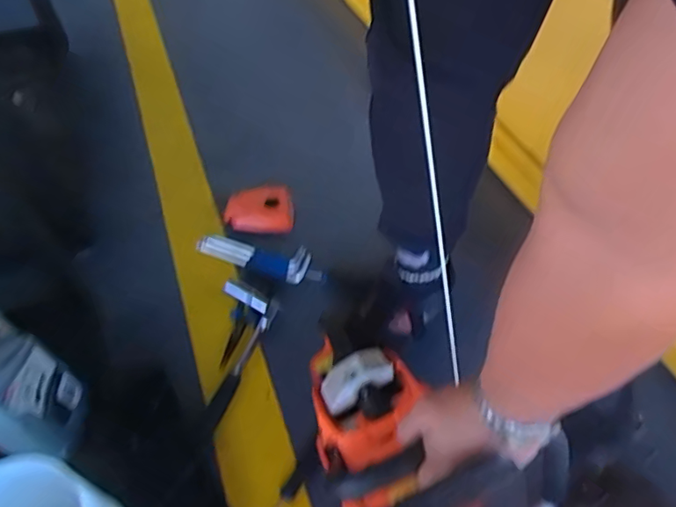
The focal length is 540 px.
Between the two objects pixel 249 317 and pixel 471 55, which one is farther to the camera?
pixel 249 317

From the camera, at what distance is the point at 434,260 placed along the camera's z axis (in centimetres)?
77.7

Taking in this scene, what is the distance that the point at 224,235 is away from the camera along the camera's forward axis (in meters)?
1.031

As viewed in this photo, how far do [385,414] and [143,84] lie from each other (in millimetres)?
1133

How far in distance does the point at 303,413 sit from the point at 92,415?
0.296 meters

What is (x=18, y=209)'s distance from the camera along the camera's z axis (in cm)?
109.6

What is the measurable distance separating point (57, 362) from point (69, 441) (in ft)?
0.342

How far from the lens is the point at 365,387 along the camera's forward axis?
0.615 metres

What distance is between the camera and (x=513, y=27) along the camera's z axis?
0.487 m

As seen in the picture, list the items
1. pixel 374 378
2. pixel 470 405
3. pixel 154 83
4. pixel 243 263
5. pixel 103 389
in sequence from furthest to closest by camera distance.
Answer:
pixel 154 83
pixel 243 263
pixel 103 389
pixel 374 378
pixel 470 405

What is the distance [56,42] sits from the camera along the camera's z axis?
1.368 m

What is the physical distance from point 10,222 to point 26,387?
0.584 metres

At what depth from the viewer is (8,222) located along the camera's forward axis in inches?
42.40

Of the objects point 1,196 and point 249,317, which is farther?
point 1,196

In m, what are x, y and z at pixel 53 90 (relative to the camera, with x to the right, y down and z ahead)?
(-0.675, -0.385, 1.271)

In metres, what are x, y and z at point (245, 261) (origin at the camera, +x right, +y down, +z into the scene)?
(-0.172, 0.015, 1.001)

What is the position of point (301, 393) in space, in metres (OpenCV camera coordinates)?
(-0.056, 0.213, 0.820)

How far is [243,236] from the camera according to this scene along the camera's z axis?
1.012 metres

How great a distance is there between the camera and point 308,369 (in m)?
0.842

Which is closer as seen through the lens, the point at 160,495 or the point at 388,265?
the point at 160,495

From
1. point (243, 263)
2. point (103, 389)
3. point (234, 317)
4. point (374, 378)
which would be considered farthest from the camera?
point (243, 263)

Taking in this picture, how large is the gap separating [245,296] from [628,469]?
0.611 m

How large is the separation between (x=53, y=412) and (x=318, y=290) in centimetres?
42.8
